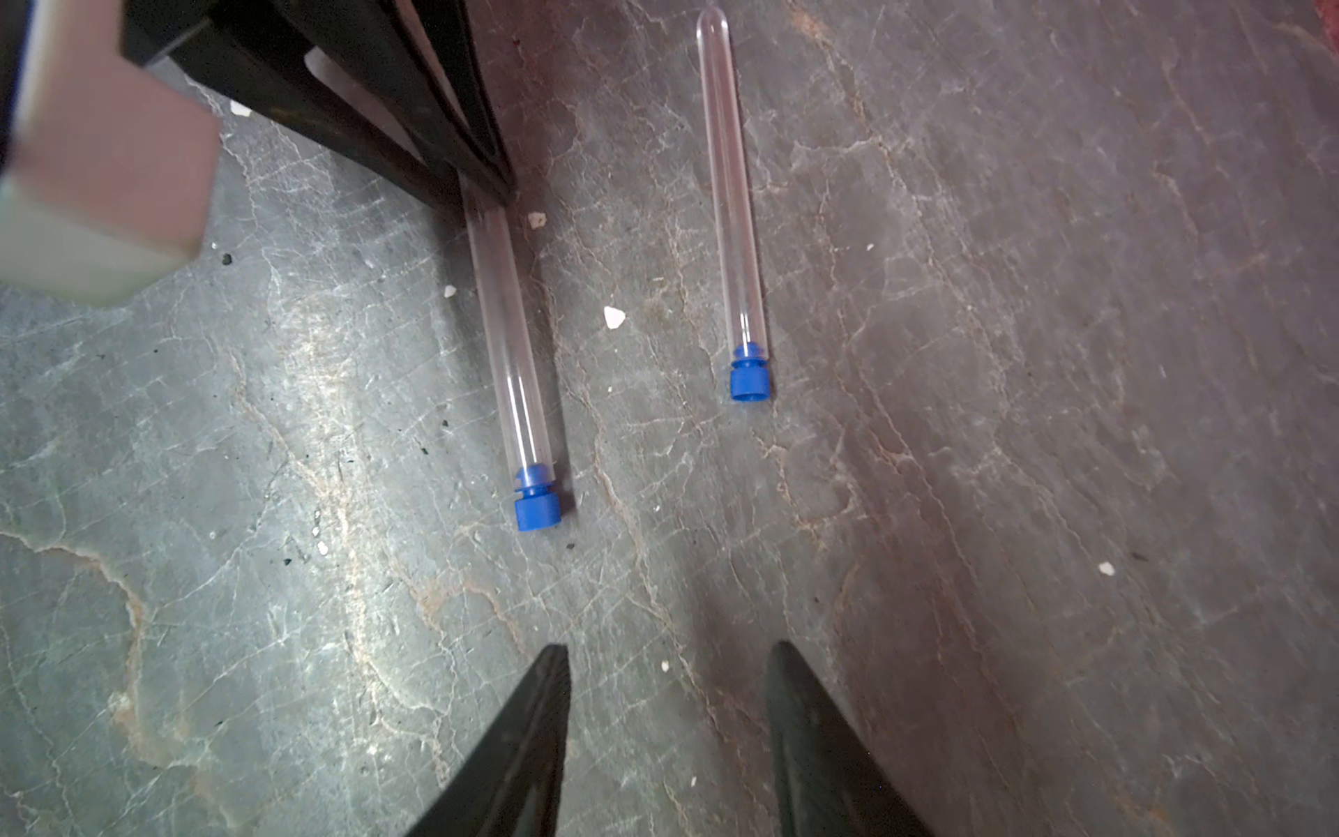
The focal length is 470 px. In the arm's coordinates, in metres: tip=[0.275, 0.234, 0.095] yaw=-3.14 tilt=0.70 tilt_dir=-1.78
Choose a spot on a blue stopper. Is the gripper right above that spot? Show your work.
Blue stopper: pixel (748, 380)
Going straight down, the gripper lands at: (625, 607)
Error right in the image ≈ 0.044 m
Error up in the image ≈ 0.079 m
Image right, in the arm's axes = (cos(yaw), sin(yaw)) = (cos(-3.14), sin(-3.14)) = (-1.000, -0.002)
Image up, in the arm's axes = (-sin(yaw), cos(yaw)) = (0.002, -1.000)
Move = error right × image right + error up × image up = 0.044 × (-1.000, -0.002) + 0.079 × (0.002, -1.000) = (-0.044, -0.079) m
Goal = tip + move = (0.275, 0.234) + (-0.044, -0.079) = (0.231, 0.155) m
Distance to move = √((-0.044)² + (-0.079)²) = 0.090 m
Lined up (within 0.02 m)? 0.090 ≥ 0.02, so no
